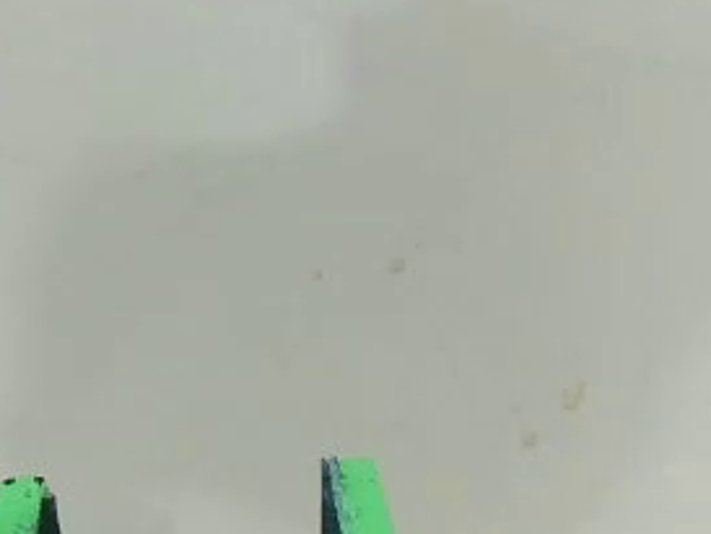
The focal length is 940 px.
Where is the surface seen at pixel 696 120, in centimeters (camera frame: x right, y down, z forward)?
(11.2, -4.8, 29.1)

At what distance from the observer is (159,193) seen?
30.3 cm

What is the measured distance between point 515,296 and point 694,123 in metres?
0.083

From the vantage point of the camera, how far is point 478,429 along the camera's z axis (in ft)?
1.086

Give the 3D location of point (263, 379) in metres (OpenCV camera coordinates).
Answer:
(-0.032, 0.039, 0.326)

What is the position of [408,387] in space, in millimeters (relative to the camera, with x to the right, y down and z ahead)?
(19, 41, 325)

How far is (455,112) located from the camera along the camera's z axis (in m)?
0.293

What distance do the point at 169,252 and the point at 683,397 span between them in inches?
7.43

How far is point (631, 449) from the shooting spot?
1.091 feet

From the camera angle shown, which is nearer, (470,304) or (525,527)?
(470,304)

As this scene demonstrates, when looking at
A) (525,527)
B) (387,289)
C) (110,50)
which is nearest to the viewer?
(110,50)

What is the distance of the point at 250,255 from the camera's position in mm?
310

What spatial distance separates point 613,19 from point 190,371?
0.185 m

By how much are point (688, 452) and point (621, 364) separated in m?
0.048

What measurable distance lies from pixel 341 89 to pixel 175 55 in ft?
0.174

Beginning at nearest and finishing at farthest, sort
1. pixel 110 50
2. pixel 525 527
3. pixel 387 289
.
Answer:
1. pixel 110 50
2. pixel 387 289
3. pixel 525 527

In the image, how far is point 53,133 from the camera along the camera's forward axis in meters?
0.297

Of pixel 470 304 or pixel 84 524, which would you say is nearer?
pixel 470 304

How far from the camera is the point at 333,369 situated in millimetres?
324

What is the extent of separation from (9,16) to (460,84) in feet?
0.478

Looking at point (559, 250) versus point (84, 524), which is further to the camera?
point (84, 524)

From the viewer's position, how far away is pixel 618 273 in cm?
31.0

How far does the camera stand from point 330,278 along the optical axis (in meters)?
0.313
